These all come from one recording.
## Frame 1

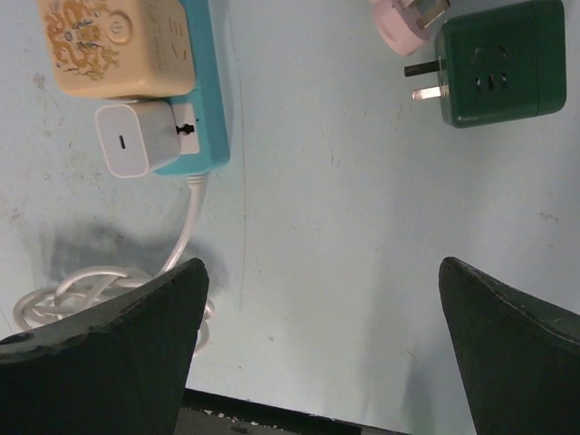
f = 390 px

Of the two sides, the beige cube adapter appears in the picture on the left.
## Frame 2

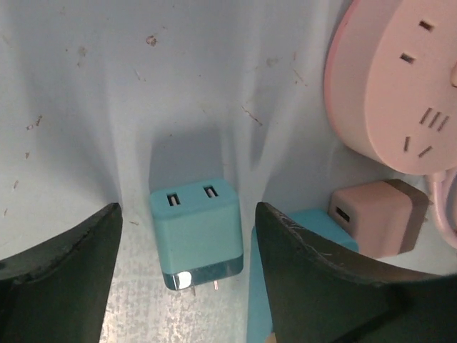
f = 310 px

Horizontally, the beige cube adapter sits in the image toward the right.
